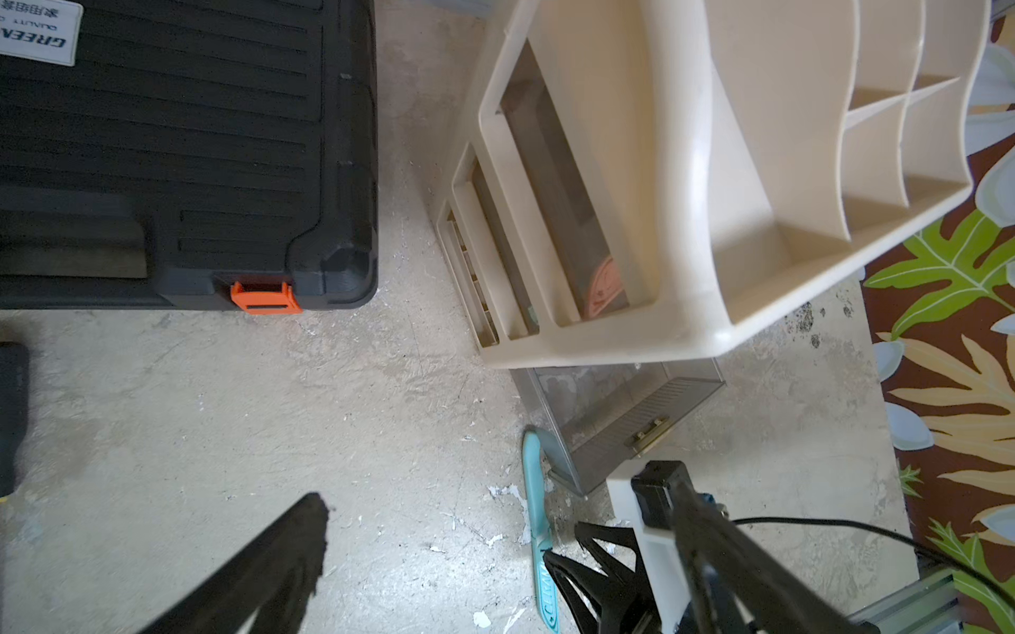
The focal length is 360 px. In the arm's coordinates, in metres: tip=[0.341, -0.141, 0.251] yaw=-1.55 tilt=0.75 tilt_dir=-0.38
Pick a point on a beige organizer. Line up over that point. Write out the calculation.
Beige organizer: pixel (699, 152)
Spot straight below the gripper: (413, 428)
Offset right in the image ≈ 0.045 m
Offset up in the image ≈ 0.089 m
Image right, in the arm's axes = (cos(yaw), sin(yaw)) = (cos(-1.55), sin(-1.55)) = (0.021, -1.000)
Image up, in the arm's axes = (-sin(yaw), cos(yaw)) = (1.000, 0.021)
Move = offset right * image right + offset up * image up = 0.045 * (0.021, -1.000) + 0.089 * (1.000, 0.021) = (0.090, -0.043) m
Goal = tip + move = (0.341, -0.141) + (0.090, -0.043) = (0.431, -0.184) m
Distance to move = sqrt(0.090^2 + (-0.043)^2) = 0.100 m
Lined up before the move (within 0.02 m)? 0.100 >= 0.02, so no
